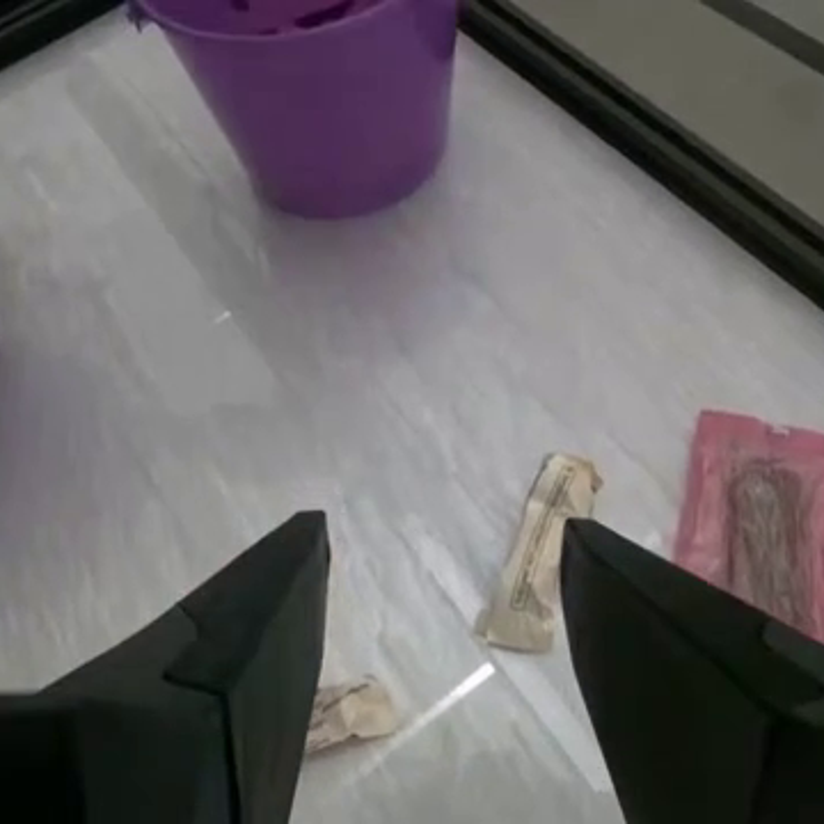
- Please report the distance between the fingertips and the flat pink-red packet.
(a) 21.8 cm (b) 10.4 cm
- a
